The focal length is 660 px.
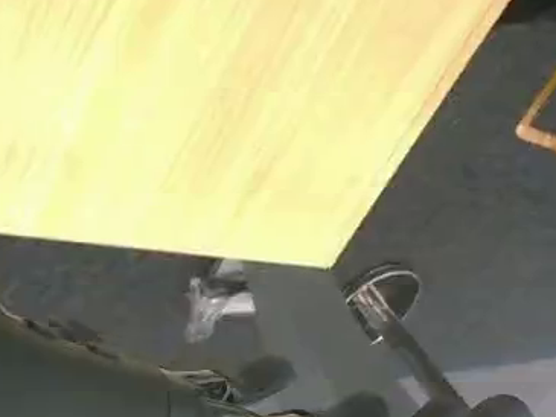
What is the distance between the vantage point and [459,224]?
7.087ft

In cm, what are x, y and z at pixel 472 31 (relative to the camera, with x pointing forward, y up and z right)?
(52.3, 14.4, 15.8)

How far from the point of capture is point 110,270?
5.184 feet

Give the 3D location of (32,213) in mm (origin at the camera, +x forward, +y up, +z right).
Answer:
(438, -4, -150)

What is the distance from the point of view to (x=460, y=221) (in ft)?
7.053

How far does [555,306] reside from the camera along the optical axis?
3030 millimetres

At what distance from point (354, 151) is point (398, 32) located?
0.337 feet

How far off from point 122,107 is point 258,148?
0.108 metres

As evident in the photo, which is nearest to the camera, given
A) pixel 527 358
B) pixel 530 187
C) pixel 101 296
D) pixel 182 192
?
pixel 182 192

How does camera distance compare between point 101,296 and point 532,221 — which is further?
point 532,221

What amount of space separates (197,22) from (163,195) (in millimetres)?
126

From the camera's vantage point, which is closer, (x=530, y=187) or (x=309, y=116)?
(x=309, y=116)

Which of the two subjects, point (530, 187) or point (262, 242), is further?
point (530, 187)

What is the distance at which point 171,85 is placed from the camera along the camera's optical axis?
0.432 metres

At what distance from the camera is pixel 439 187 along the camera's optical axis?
1.974 m

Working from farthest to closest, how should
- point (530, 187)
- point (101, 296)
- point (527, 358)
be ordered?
1. point (527, 358)
2. point (530, 187)
3. point (101, 296)

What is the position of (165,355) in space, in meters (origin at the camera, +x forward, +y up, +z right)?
(1.829, -0.400, -0.297)

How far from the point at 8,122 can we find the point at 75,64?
0.049m

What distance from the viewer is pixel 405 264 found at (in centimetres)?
214.5

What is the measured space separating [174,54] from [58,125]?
8.0cm

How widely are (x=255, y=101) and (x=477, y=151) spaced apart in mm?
1616

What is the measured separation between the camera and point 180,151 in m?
0.464

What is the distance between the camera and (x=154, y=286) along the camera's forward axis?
1670 millimetres
